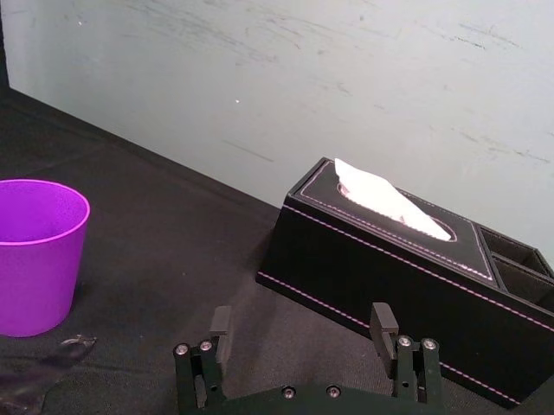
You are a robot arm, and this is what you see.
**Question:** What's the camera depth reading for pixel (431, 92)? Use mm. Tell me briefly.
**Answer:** Looking through the camera, pixel (431, 92) is about 557 mm away.

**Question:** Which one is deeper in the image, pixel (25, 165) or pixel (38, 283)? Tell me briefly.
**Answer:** When pixel (38, 283) and pixel (25, 165) are compared by camera distance, the farther is pixel (25, 165).

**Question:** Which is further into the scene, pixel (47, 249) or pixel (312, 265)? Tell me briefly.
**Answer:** Of the two, pixel (47, 249) and pixel (312, 265), the farther is pixel (312, 265).

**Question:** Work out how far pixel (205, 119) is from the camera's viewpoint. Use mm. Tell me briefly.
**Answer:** Pixel (205, 119) is at a depth of 720 mm.

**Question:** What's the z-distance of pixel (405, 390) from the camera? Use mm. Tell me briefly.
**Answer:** Along the camera's viewing axis, pixel (405, 390) is 137 mm out.

